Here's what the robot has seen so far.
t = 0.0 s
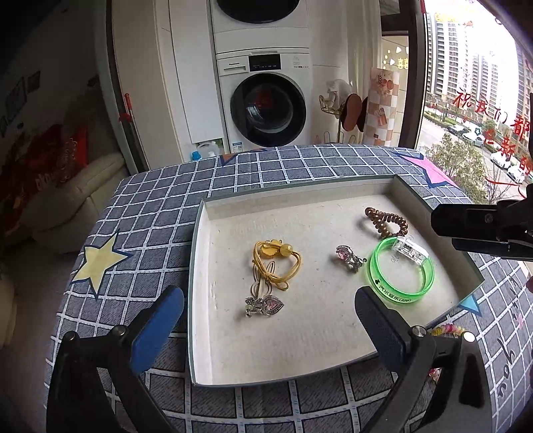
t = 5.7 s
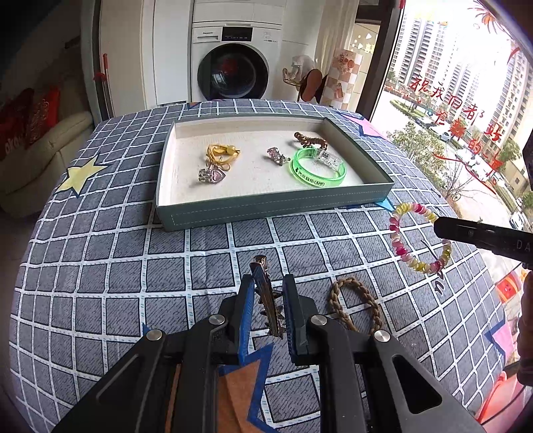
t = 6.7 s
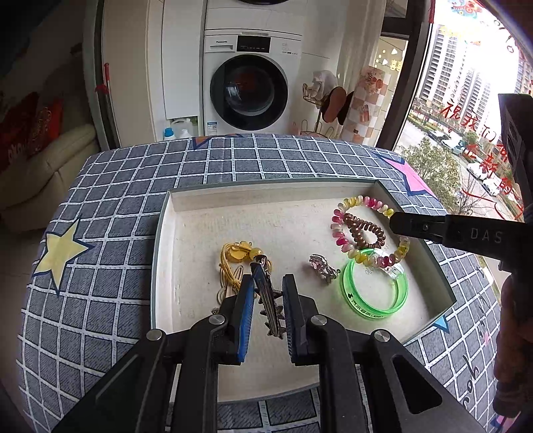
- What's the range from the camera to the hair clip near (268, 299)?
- about 0.118 meters
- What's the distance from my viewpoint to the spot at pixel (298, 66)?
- about 1.001 meters
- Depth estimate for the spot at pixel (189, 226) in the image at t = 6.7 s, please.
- about 0.222 meters
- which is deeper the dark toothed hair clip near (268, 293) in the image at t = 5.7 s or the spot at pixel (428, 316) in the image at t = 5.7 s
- the spot at pixel (428, 316) in the image at t = 5.7 s
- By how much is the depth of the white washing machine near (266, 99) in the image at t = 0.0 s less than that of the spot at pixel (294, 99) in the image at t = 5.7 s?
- 0.274 meters
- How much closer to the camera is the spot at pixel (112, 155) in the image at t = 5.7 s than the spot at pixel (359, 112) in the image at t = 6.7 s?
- 0.588 meters
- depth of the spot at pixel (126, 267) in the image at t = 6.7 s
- about 0.179 meters
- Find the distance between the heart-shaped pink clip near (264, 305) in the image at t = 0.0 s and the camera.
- about 0.170 meters
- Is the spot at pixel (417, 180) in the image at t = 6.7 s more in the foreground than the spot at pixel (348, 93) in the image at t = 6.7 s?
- yep
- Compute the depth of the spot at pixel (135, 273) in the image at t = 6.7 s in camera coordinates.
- about 0.177 meters
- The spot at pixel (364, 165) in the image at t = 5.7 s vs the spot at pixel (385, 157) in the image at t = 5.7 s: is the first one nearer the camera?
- yep
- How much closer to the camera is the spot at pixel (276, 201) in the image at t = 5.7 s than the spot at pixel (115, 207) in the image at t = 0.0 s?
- 0.123 meters
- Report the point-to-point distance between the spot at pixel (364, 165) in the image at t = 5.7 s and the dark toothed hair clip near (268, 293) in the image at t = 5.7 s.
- about 0.266 meters
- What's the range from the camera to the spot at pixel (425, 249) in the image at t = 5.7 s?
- about 0.219 meters
